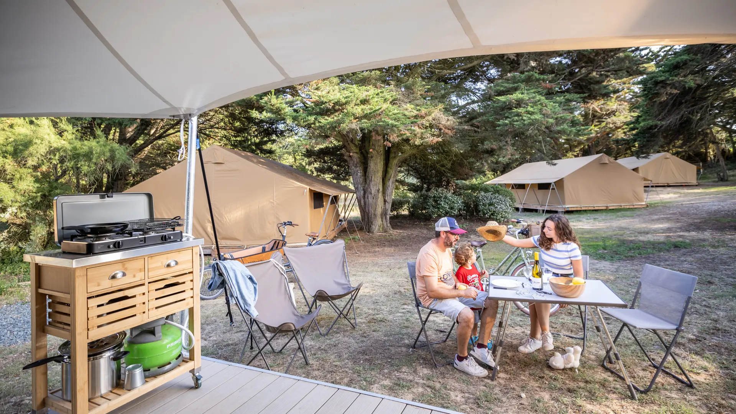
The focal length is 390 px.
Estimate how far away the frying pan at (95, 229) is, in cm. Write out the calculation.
Edge pixels: (61, 229), (128, 224)
True span: about 33.0 cm
Span in pixels = sqrt((128 - 61)^2 + (229 - 224)^2) = 67 px
Distance from the camera = focal length * true span / span in pixels = 390 * 33.0 / 67 = 192.1 cm
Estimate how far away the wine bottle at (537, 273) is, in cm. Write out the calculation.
Edge pixels: (536, 251), (537, 289)
True span: about 28.5 cm
Span in pixels = sqrt((537 - 536)^2 + (289 - 251)^2) = 38 px
Distance from the camera = focal length * true span / span in pixels = 390 * 28.5 / 38 = 292.5 cm
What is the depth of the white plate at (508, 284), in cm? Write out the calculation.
Edge pixels: (491, 281), (520, 284)
True span: about 21.9 cm
Span in pixels = sqrt((520 - 491)^2 + (284 - 281)^2) = 29 px
Distance from the camera = focal length * true span / span in pixels = 390 * 21.9 / 29 = 294.5 cm
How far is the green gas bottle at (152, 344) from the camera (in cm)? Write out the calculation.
Edge pixels: (152, 320), (152, 376)
True span: about 29.7 cm
Span in pixels = 376 - 320 = 56 px
Distance from the camera = focal length * true span / span in pixels = 390 * 29.7 / 56 = 206.8 cm
